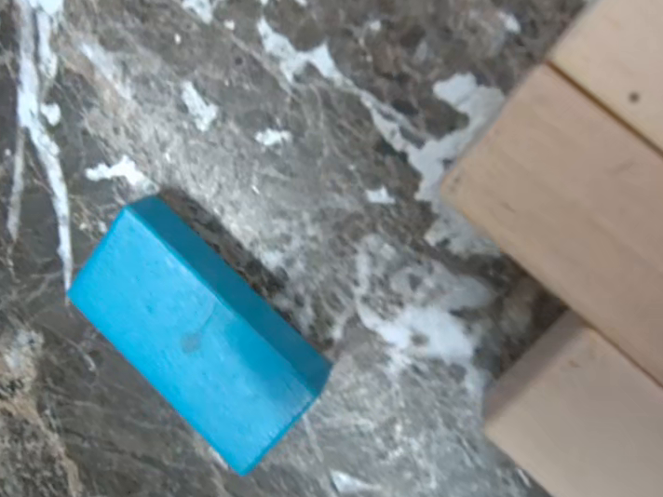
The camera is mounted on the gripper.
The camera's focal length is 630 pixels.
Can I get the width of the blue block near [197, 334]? I'd say 3.2 cm.
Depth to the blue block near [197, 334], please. Approximately 14.4 cm.
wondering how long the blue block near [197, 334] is I'd say 6.0 cm.
